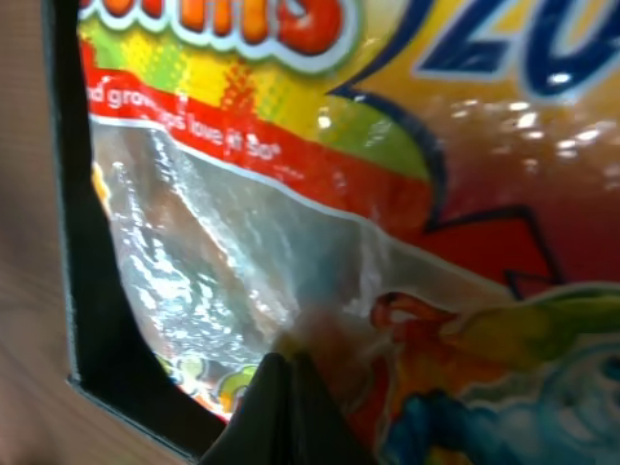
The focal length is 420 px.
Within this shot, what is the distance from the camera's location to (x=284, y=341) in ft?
0.27

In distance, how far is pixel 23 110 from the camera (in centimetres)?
21.2

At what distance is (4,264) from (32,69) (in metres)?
0.14

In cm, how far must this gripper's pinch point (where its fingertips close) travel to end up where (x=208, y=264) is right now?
3.2

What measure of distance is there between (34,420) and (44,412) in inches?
0.86

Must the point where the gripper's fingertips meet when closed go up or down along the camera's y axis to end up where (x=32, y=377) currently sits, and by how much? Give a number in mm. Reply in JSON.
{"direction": "down", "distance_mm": 70}

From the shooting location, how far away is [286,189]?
0.08 metres

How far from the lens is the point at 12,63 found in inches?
8.11

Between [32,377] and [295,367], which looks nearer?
[295,367]

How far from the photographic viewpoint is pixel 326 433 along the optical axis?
0.204ft

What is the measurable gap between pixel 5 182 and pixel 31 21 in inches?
3.83

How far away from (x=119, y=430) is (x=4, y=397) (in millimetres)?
139

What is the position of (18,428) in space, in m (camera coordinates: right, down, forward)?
(-0.235, 0.158, 0.320)

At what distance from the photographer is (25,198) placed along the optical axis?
23.2 cm

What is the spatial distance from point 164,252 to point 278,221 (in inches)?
1.16

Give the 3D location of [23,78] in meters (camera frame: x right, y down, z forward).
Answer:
(-0.148, -0.080, 0.205)

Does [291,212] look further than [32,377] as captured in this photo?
No

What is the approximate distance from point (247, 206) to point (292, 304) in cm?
2.1

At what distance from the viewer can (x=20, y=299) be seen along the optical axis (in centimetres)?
26.4

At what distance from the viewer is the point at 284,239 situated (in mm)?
81

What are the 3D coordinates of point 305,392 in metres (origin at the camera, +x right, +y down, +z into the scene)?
(-0.001, 0.028, 0.075)

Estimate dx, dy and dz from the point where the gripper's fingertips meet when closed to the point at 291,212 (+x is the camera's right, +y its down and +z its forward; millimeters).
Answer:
(3, -38, -15)

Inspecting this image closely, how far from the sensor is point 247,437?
0.197 feet

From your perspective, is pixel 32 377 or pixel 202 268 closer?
pixel 202 268
